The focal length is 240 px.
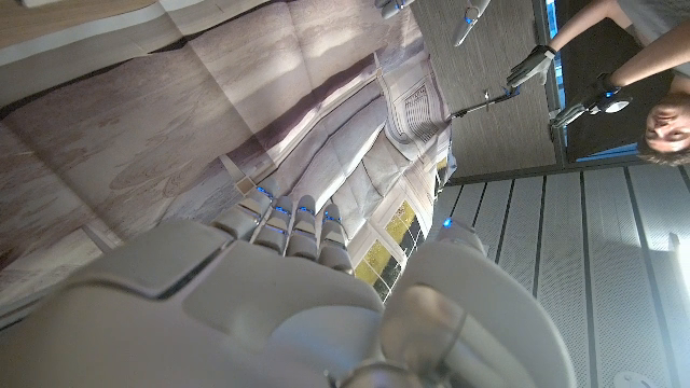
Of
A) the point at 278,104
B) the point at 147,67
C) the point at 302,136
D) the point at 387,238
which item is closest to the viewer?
the point at 147,67

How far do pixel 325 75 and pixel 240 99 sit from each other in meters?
0.255

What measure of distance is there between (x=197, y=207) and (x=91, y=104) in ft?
0.585

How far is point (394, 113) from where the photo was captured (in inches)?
32.39

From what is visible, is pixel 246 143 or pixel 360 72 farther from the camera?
pixel 360 72

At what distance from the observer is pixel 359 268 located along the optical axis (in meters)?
0.690

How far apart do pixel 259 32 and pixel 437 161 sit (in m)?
0.767

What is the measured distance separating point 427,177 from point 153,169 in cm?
83.1

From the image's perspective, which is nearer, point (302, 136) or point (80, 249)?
point (80, 249)

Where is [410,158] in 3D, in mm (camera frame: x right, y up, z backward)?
(253, 136, -864)

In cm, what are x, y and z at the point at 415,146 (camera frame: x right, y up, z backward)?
(28.0, 18.4, -88.7)

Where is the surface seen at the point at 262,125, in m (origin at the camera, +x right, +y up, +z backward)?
(-0.142, 0.126, -0.438)

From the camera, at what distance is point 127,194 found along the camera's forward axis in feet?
1.091

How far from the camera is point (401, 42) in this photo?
842 mm

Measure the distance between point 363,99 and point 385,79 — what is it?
0.133 metres

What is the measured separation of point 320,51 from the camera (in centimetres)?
57.7

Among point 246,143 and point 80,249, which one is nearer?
point 80,249

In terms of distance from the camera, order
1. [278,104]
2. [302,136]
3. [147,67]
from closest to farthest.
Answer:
[147,67], [278,104], [302,136]

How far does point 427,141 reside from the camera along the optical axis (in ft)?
3.029

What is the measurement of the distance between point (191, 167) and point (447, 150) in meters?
0.964

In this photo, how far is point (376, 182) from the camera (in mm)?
784

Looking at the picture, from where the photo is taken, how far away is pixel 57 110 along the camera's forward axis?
303 millimetres

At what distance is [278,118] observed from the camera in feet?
1.503
